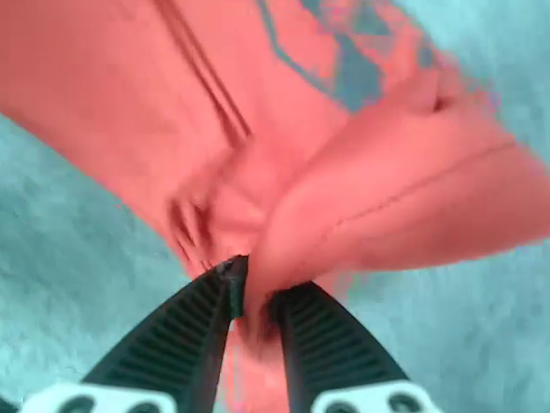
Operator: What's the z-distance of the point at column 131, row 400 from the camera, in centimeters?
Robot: Maybe 7.1 cm.
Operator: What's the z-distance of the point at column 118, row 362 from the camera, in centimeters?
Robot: Maybe 8.3 cm.
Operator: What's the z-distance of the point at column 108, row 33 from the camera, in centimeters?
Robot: Maybe 15.7 cm.
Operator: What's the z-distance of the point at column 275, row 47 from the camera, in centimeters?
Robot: Maybe 15.7 cm.
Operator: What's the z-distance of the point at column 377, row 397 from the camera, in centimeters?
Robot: Maybe 7.3 cm.
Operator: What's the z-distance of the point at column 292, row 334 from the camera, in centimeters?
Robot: Maybe 9.8 cm.
